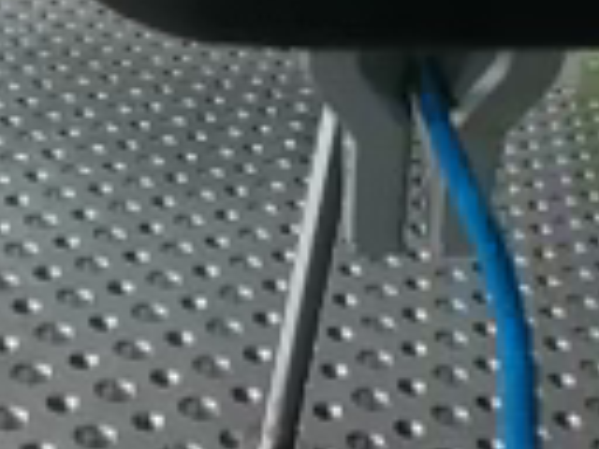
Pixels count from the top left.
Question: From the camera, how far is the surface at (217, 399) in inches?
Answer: 13.3

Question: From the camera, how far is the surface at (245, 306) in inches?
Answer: 15.1

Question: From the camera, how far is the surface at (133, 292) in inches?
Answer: 14.9

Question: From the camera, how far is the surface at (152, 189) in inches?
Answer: 17.4

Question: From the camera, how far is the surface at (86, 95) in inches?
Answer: 19.9

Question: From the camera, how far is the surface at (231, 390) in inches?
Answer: 13.5

